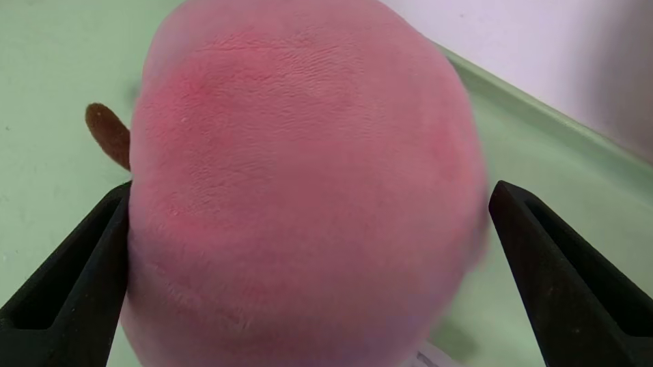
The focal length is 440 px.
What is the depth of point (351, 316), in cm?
9.3
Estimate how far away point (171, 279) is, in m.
0.093
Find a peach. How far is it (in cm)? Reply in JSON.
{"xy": [303, 199], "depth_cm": 9.2}
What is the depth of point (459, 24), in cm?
17.4
